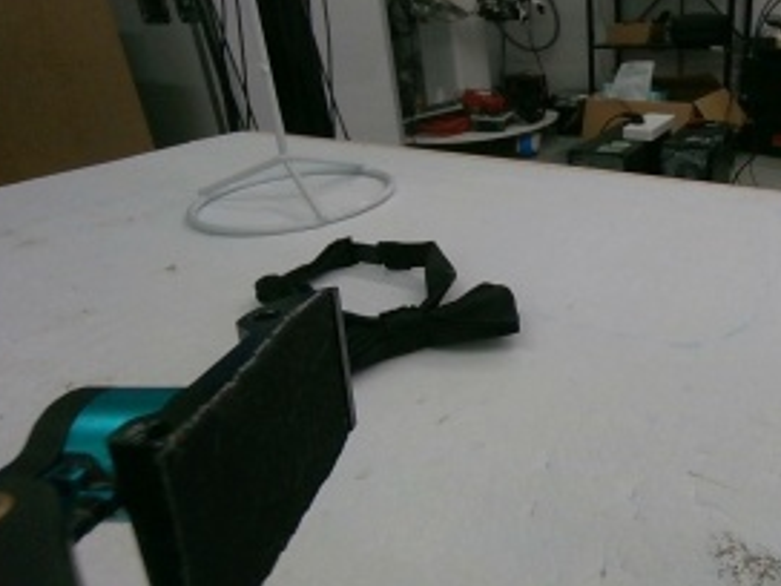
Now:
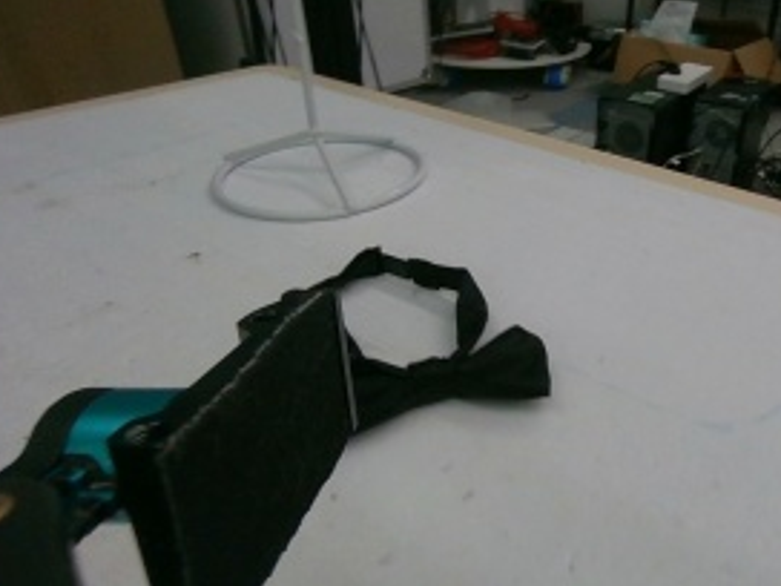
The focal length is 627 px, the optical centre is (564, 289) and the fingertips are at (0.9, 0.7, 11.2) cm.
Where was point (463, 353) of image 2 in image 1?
[432, 302]
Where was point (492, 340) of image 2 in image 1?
[462, 296]
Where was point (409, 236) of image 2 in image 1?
[379, 232]
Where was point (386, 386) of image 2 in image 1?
[358, 333]
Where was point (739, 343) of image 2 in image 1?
[703, 283]
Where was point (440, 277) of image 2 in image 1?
[409, 255]
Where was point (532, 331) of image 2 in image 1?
[500, 283]
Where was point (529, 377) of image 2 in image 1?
[499, 315]
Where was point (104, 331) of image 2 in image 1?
[81, 332]
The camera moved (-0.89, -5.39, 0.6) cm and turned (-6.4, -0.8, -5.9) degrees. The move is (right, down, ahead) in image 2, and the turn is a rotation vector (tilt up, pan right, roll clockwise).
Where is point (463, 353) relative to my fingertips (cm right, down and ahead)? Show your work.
Same point in image 1: (432, 302)
Lens distortion: small
Without the rotation = (432, 302) rotated by (6.4, 0.8, 5.9) degrees = (443, 219)
Disparity in y = 219 - 353 = -134 px
Pixels from centre = 219 - 289 = -70 px
Depth = (focal length * move down - pixels from centre * move ahead) / disparity = (627 * (-5.39) - (-70) * 0.6) / (-134) = (-3379.53 - (-42)) / (-134) = -3337.53 / (-134) = 24.9 cm
Right of the camera = (x - centre x) * depth / focal length = (463 - 564) * 24.9 / 627 = -4.0 cm
Down from the camera = (y - centre y) * depth / focal length = (353 - 289) * 24.9 / 627 = 2.5 cm
From the fingertips = (right, down, depth) - fingertips = (-4.0, 2.5, 24.9) - (0.9, 0.7, 11.2) = (-4.9, 1.8, 13.7) cm
Is that point where the fingertips would close? no
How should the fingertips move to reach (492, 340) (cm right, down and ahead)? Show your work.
Same point in image 1: (462, 296)
Lens distortion: small
Without the rotation = (462, 296) rotated by (6.4, 0.8, 5.9) degrees = (474, 216)
Disparity in y = 216 - 340 = -124 px
Pixels from centre = 216 - 289 = -73 px
Depth = (focal length * move down - pixels from centre * move ahead) / disparity = (627 * (-5.39) - (-73) * 0.6) / (-124) = (-3379.53 - (-43.8)) / (-124) = -3335.73 / (-124) = 26.9 cm
Right of the camera = (x - centre x) * depth / focal length = (492 - 564) * 26.9 / 627 = -3.1 cm
Down from the camera = (y - centre y) * depth / focal length = (340 - 289) * 26.9 / 627 = 2.2 cm
From the fingertips = (right, down, depth) - fingertips = (-3.1, 2.2, 26.9) - (0.9, 0.7, 11.2) = (-4.0, 1.5, 15.7) cm
Is that point where the fingertips would close? no
